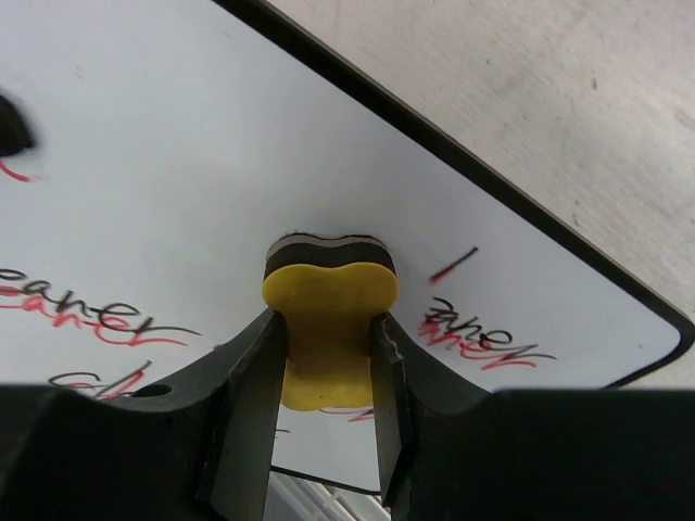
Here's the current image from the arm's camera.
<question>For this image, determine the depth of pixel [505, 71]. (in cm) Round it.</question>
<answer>19 centimeters.</answer>
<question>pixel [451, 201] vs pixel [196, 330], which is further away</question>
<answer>Pixel [196, 330].</answer>
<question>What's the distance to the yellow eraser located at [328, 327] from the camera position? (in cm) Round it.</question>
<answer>13 centimeters.</answer>
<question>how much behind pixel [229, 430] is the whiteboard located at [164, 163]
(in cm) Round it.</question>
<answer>4 centimeters.</answer>
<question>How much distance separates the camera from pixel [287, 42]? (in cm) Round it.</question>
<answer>10 centimeters.</answer>
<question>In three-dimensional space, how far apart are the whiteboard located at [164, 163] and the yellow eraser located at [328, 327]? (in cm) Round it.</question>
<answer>7 centimeters.</answer>
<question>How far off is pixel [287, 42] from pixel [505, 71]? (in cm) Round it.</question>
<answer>13 centimeters.</answer>
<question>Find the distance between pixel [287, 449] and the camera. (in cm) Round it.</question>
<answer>23 centimeters.</answer>
